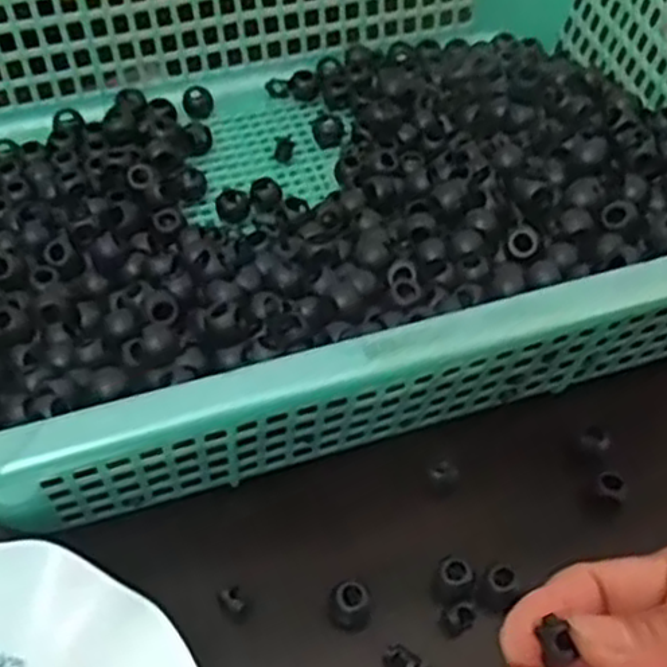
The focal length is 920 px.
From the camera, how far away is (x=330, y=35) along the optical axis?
1.692ft

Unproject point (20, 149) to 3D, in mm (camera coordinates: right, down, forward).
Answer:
(-147, -84, 460)

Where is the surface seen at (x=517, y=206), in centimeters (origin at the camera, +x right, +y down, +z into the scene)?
(7.8, -5.2, 39.9)

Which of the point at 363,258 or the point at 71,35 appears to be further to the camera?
the point at 71,35

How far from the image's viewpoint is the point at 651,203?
1.285 ft

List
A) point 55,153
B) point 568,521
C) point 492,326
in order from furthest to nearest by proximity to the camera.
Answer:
point 55,153 → point 568,521 → point 492,326

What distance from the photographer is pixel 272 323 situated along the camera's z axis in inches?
13.77

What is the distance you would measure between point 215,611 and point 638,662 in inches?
6.36

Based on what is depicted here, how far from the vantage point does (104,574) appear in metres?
0.316

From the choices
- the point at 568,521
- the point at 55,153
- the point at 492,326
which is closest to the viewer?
the point at 492,326

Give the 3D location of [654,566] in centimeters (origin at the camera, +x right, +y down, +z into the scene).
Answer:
(9.2, 6.7, 25.5)

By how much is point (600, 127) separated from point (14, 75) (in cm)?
27.9

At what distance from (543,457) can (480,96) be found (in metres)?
0.200

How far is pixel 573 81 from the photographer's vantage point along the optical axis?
1.516 ft

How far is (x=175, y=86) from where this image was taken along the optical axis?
0.498 meters

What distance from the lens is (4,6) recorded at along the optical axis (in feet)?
1.505

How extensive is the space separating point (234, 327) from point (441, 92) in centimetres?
20.2

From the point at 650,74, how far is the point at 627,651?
32.1 cm

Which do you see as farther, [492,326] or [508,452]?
[508,452]

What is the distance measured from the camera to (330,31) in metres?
0.515

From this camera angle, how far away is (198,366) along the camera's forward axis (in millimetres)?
335

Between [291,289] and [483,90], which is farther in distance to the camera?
[483,90]
